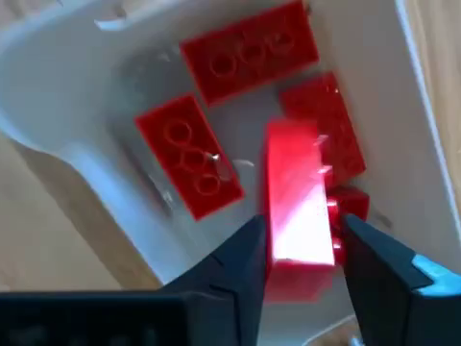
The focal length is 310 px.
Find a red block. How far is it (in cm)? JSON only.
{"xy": [299, 208], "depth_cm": 10.5}
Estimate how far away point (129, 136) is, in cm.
18.3
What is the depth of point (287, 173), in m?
0.116
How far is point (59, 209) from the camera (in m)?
0.187
